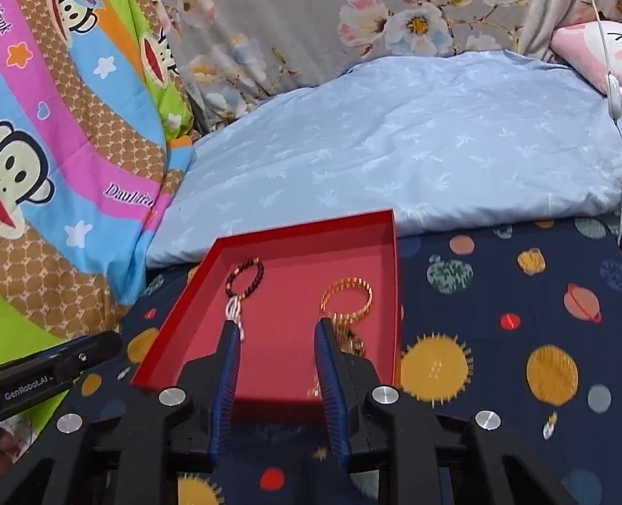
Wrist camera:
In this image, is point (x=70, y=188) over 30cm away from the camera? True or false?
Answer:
True.
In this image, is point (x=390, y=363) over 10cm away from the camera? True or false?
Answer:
True.
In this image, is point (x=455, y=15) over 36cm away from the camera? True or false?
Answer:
True.
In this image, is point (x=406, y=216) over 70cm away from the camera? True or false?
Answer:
False.
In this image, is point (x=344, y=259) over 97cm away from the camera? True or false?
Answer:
False.
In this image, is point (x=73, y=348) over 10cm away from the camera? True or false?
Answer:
True.
